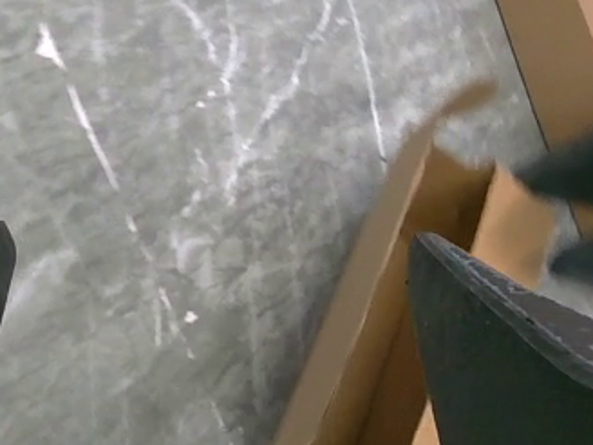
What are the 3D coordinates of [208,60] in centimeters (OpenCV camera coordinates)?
(-5.2, -9.6, 41.3)

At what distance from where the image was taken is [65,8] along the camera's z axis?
374 millimetres

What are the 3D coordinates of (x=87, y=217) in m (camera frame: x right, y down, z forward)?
(-0.106, -0.002, 0.352)

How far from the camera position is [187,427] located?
352 millimetres

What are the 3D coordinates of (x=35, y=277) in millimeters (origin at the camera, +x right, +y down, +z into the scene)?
(-125, 26, 331)

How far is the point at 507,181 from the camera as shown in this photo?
14.48 inches

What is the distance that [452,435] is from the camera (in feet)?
0.401

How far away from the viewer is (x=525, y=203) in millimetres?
372

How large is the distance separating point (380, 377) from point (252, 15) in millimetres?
229

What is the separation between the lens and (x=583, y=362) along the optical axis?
0.084 metres

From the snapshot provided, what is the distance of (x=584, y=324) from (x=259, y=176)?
1.046 ft

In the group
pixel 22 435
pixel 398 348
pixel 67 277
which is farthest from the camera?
pixel 398 348

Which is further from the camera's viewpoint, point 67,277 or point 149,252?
point 149,252

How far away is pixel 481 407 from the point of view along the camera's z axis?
10.8 centimetres

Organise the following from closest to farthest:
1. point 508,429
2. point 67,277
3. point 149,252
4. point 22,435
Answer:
point 508,429, point 22,435, point 67,277, point 149,252

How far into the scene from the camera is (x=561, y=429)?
0.083 metres

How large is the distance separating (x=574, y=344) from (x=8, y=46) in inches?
13.25

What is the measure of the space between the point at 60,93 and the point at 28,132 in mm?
29

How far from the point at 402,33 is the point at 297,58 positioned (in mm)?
97

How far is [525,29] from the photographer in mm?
546

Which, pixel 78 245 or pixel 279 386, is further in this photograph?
pixel 279 386

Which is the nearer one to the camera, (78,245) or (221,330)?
(78,245)

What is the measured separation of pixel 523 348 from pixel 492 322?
10 millimetres
